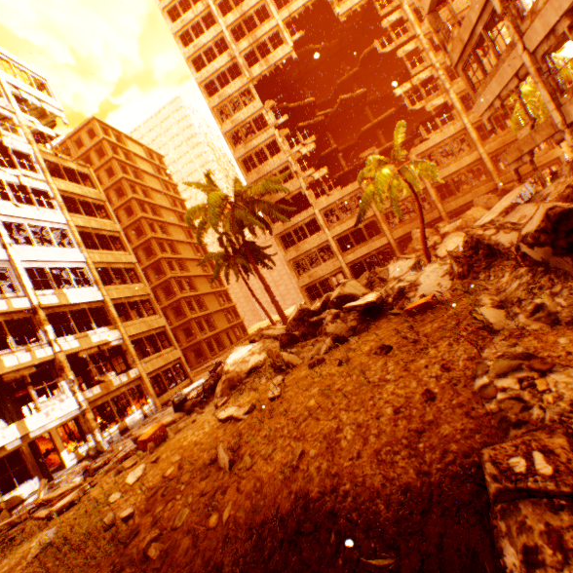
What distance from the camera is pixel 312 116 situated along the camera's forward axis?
3908 centimetres

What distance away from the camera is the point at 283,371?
8121 mm

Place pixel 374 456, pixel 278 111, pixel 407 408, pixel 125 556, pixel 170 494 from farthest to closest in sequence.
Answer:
pixel 278 111 > pixel 170 494 > pixel 125 556 > pixel 407 408 > pixel 374 456

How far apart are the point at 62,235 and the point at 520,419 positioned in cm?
2882

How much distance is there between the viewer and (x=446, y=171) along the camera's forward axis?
2871cm

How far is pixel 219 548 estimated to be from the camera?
4.05 m

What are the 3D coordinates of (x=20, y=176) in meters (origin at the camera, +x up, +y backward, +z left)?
(7.19, -20.60, 17.51)

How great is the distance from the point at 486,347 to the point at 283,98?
4132 cm

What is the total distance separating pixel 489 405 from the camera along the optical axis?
3.39 metres

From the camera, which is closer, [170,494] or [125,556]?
[125,556]

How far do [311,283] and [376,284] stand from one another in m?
9.29

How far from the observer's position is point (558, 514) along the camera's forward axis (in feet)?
7.66

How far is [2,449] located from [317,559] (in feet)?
53.7

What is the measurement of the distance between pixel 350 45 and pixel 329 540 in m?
43.5

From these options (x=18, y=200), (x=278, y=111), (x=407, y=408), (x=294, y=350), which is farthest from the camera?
(x=278, y=111)

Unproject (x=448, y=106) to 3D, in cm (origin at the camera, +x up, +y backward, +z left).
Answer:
(1608, -2858, -1456)

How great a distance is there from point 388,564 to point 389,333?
12.1 ft

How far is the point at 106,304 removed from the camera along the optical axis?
21915 mm

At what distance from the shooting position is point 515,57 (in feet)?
42.1

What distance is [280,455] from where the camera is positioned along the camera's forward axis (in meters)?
4.62

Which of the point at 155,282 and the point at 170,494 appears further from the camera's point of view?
the point at 155,282

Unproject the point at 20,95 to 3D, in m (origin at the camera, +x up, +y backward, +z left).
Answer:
(14.68, -24.20, 20.43)

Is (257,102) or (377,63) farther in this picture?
(377,63)
